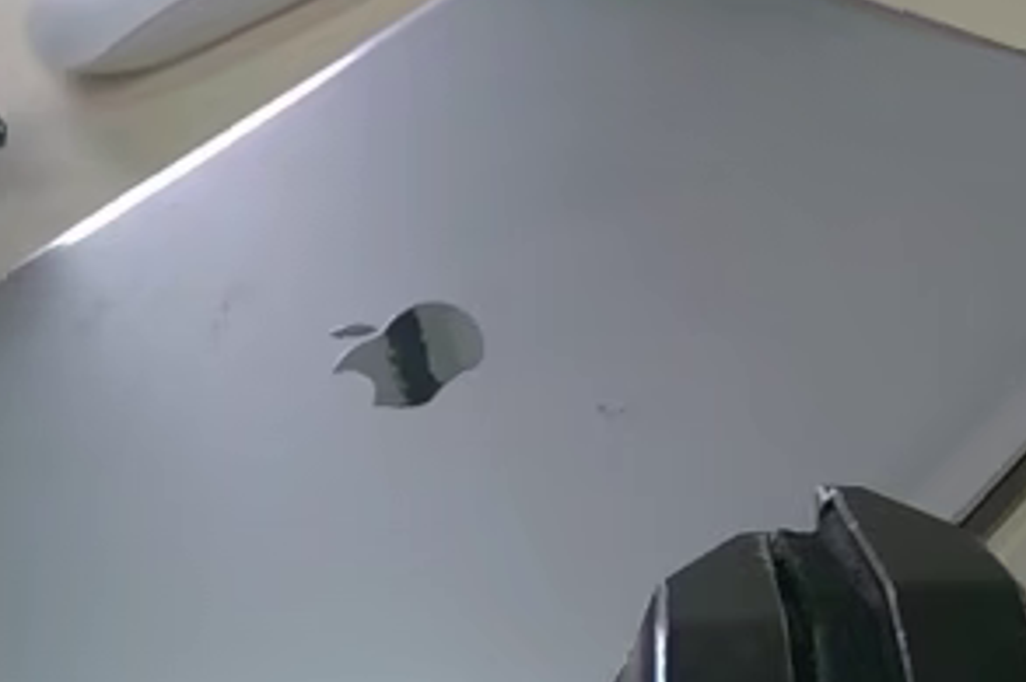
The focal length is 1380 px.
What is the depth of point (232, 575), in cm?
25.5
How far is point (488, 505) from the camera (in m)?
0.26
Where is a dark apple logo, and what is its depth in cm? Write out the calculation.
Pixel: (425, 351)
Endpoints: (356, 374), (480, 336)
Span in the image = sqrt((480 - 356)^2 + (374 - 336)^2) = 130 px
Real span: about 2.7 cm
Depth = focal length * real span / span in the image = 1380 * 2.7 / 130 = 28.7 cm
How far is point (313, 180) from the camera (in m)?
0.34
